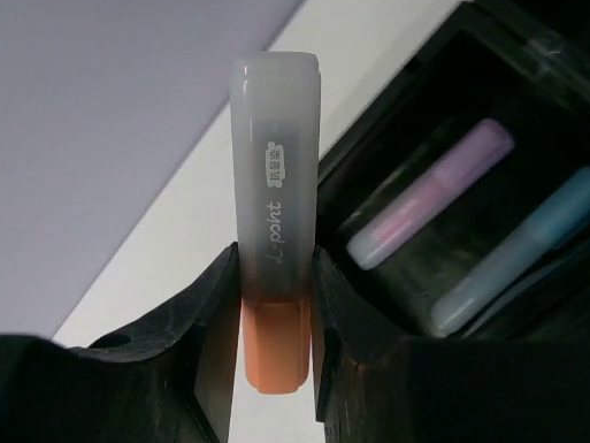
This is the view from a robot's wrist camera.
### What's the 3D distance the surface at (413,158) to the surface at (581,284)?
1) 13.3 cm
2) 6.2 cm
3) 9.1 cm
1)

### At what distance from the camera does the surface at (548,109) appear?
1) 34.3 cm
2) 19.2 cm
2)

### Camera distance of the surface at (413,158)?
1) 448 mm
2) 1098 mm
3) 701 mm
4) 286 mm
4)

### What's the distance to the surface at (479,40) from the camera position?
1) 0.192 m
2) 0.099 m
1)

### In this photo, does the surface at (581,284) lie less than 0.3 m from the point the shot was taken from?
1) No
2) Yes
2)

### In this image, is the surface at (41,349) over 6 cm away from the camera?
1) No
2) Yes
1)

